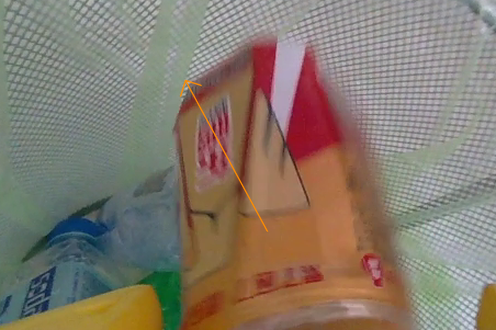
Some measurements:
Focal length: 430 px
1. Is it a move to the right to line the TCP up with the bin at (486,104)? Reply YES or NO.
YES
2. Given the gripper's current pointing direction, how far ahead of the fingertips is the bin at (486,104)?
0.111 m
